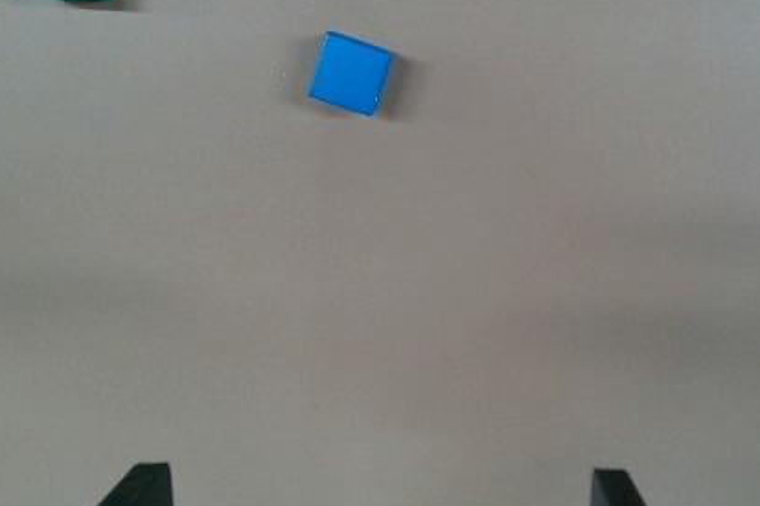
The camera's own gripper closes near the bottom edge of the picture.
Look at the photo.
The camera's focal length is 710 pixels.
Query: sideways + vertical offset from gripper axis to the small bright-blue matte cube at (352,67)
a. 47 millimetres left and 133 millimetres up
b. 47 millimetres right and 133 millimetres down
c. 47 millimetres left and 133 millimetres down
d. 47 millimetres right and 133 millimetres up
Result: a.
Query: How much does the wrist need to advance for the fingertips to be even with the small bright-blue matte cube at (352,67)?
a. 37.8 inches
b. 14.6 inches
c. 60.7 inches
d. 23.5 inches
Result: b.
